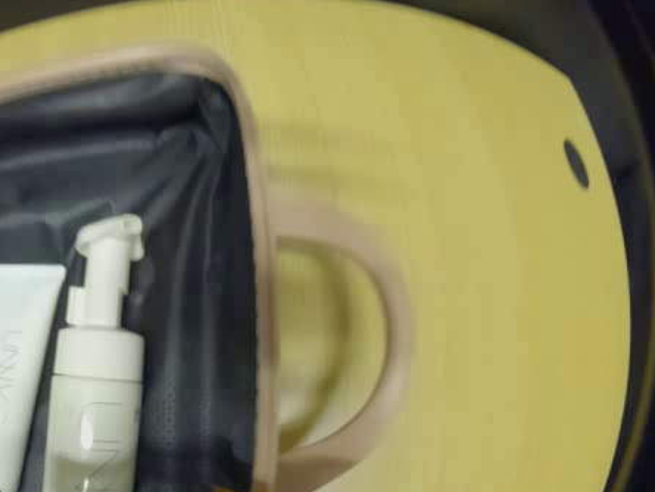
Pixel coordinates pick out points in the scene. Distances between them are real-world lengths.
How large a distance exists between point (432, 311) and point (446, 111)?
0.635 feet

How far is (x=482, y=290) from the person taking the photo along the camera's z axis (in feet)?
1.123

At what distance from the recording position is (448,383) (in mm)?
313

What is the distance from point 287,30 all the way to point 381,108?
4.45 inches

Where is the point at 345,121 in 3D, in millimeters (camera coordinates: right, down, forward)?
(21, -108, 375)

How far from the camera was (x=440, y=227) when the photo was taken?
0.354 m

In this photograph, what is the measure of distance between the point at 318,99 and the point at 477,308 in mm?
208

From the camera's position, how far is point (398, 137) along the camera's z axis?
37.9cm

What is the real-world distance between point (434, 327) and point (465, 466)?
10.7 centimetres

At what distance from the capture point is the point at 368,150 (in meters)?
0.368

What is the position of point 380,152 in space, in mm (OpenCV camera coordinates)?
(46, -79, 370)

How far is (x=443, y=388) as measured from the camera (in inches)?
12.27

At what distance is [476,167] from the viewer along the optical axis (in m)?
0.386

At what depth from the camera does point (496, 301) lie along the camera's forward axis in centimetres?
34.2

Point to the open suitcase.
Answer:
(248, 195)
